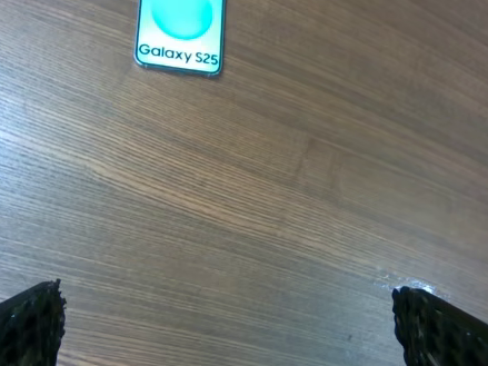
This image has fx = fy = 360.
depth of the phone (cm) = 29.5
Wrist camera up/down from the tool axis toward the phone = up
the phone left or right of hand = left
